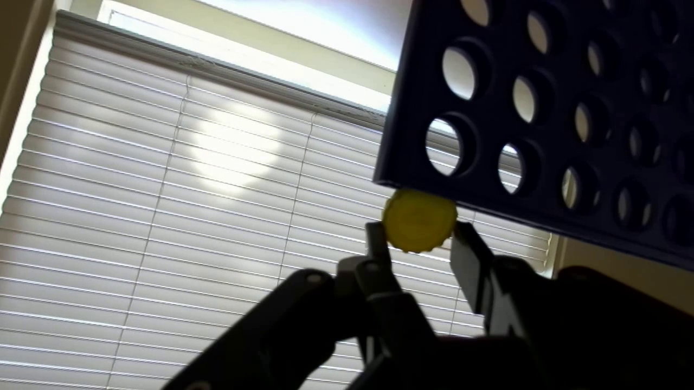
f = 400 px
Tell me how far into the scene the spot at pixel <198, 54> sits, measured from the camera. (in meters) Around 0.58 meters.
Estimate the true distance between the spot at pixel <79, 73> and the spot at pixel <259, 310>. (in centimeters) I'd say 59 centimeters.
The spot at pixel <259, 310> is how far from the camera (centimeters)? It's roughly 10 centimeters from the lens.
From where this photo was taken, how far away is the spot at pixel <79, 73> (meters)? Estimated at 0.54 meters.
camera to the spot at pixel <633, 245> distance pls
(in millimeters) The camera is 190 millimeters from the spot at pixel <633, 245>.
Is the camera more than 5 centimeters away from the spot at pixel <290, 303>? yes
